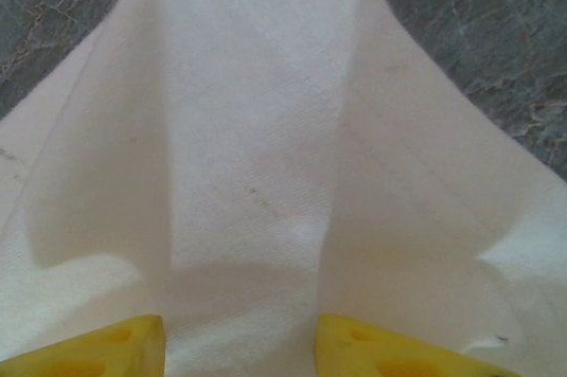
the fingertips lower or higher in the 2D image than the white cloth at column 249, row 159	Lower.
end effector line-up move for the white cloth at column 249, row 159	0.2 cm right and 3.4 cm up.
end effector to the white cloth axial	2.0 cm.
